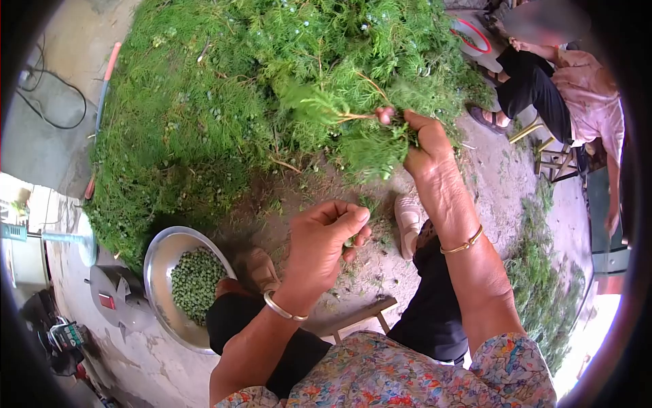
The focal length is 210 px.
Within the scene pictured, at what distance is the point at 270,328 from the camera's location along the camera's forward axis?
204mm

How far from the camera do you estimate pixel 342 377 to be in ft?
0.716

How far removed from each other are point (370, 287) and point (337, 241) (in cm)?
54.5

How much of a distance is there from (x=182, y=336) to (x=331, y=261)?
760 millimetres

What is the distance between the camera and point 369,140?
22.1 cm

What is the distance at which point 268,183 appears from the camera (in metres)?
0.758

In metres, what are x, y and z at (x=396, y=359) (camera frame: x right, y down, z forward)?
(0.127, 0.261, 0.238)

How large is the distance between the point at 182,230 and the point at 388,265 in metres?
0.704

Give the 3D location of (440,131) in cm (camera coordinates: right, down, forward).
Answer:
(14.8, -7.7, 21.1)

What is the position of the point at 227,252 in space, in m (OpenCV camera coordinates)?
(-0.340, 0.215, 0.724)

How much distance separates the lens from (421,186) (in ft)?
0.730

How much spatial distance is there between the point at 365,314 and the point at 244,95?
832 millimetres

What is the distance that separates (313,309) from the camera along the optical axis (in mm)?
655

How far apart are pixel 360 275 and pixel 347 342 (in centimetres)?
35.6

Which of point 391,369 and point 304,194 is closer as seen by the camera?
point 391,369

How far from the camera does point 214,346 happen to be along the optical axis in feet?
0.780

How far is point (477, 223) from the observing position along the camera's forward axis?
0.202 meters

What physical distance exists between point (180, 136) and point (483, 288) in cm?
81.7

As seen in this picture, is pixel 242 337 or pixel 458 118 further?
pixel 458 118

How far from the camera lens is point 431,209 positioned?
222 millimetres
